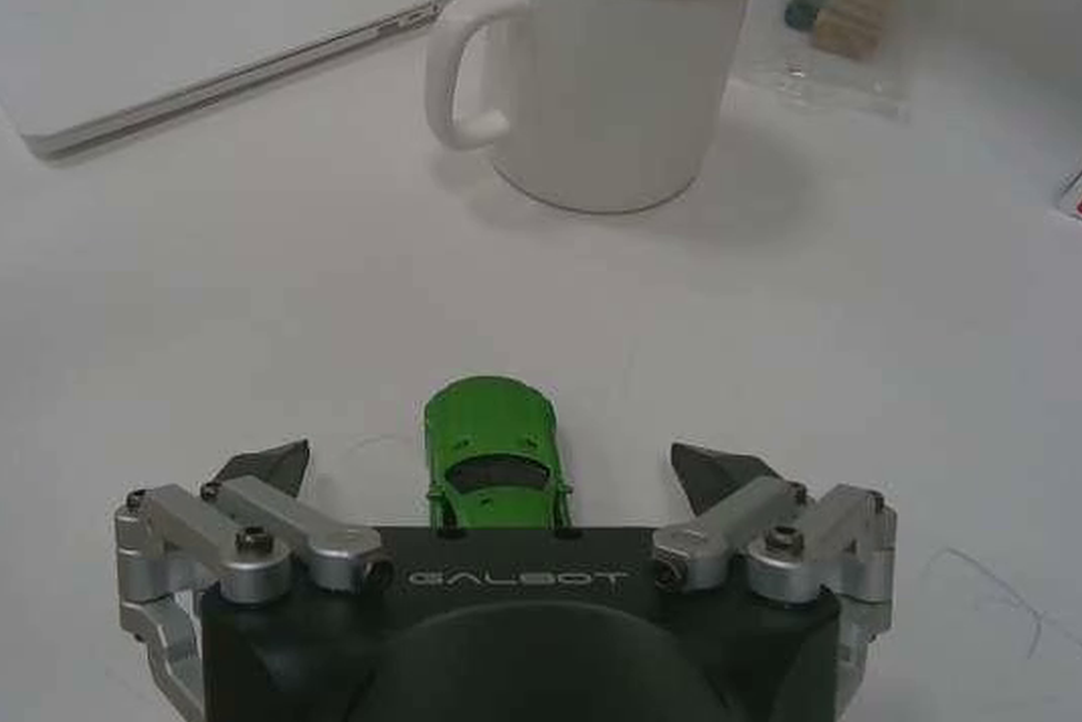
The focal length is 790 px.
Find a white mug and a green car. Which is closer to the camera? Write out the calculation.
White mug: at (607, 67), depth ≈ 25.4 cm
Green car: at (490, 427), depth ≈ 21.7 cm
Comparison: 21.7 < 25.4
Closer to the camera: green car
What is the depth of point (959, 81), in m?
0.370
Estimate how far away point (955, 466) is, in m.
0.235
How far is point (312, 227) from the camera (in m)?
0.290
